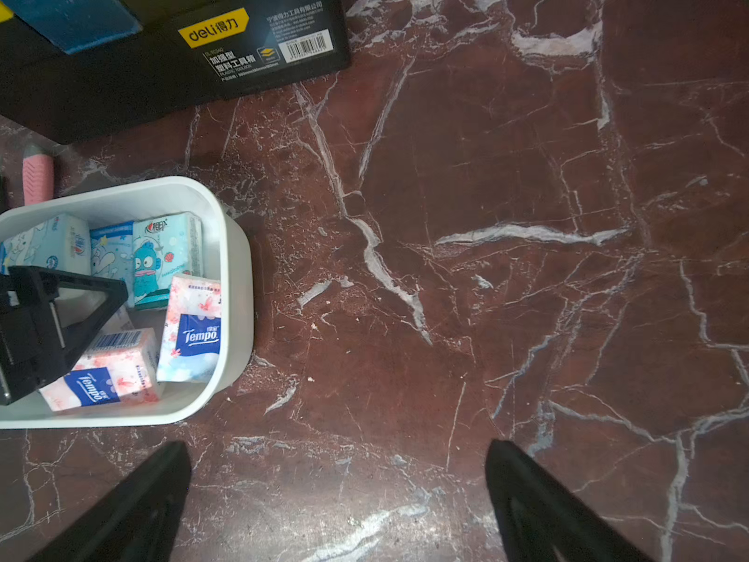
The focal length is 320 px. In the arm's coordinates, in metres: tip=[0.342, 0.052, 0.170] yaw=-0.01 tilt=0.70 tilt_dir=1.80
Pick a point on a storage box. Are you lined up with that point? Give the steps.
Storage box: pixel (237, 301)
Where the gripper would land if lowered vertically: (378, 391)
Gap right in the picture ≈ -0.097 m
Gap up in the picture ≈ 0.061 m
Picture right, in the arm's axes = (cos(yaw), sin(yaw)) = (cos(-0.01), sin(-0.01)) = (1.000, -0.010)
Picture up, in the arm's axes = (-sin(yaw), cos(yaw)) = (0.010, 1.000)
Move = gap right · picture right + gap up · picture up = -0.097 · (1.000, -0.010) + 0.061 · (0.010, 1.000) = (-0.096, 0.062) m
Target = tip + move = (0.342, 0.052) + (-0.096, 0.062) = (0.246, 0.114) m
Length of the move = √((-0.096)² + 0.062²) = 0.114 m
Lined up (within 0.02 m)? 0.114 ≥ 0.02, so no
